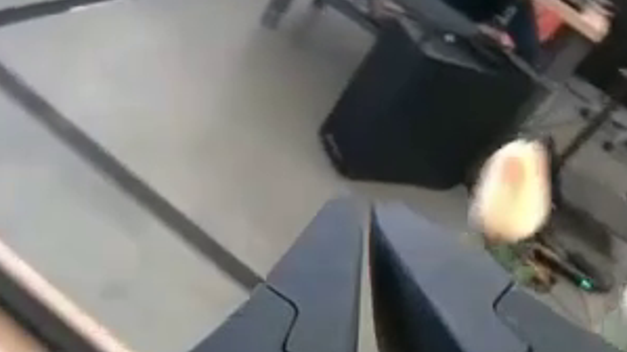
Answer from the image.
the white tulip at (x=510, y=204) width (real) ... 36 mm
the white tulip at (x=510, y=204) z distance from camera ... 329 mm
